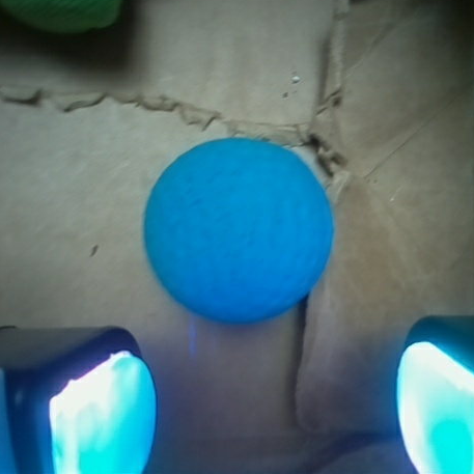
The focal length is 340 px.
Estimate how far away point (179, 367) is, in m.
0.090
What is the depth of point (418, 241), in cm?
10.2
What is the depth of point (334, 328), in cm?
9.2
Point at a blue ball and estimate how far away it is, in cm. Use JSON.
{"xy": [240, 217], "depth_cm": 5.8}
